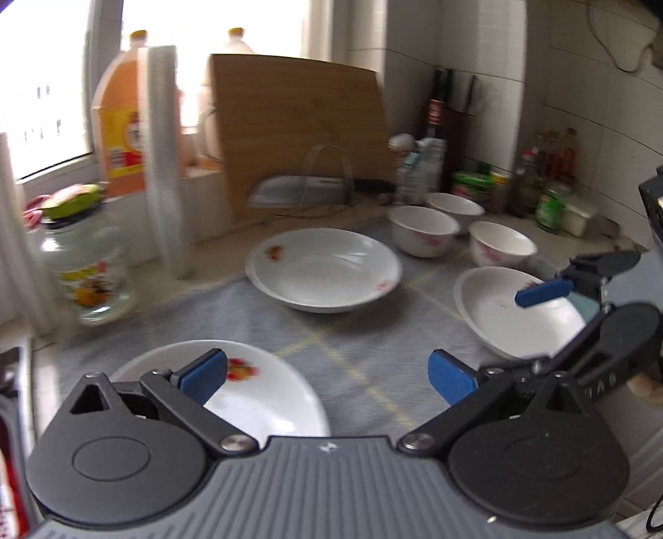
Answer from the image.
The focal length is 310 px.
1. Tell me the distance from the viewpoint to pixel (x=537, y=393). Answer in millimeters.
76 mm, roughly.
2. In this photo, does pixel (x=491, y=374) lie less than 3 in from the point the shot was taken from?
No.
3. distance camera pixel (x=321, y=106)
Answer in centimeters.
45.8 cm.
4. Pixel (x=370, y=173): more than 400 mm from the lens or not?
Yes.
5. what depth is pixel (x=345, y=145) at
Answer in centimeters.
Estimated at 50.4 cm.
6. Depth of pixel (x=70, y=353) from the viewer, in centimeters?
24.4 cm, roughly.
